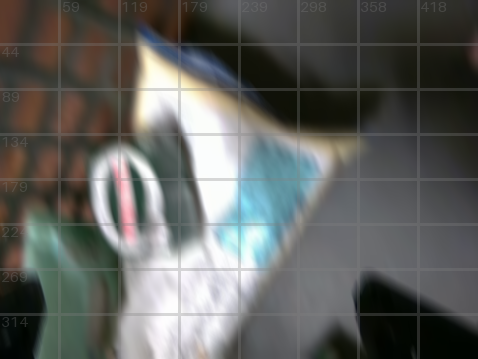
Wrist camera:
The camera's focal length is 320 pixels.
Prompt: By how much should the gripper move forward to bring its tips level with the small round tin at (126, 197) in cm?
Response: around 8.9 cm

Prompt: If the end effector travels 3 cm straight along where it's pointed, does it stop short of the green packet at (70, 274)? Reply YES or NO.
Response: YES

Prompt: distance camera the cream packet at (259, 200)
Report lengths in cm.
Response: around 15.7 cm

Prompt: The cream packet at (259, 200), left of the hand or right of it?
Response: right

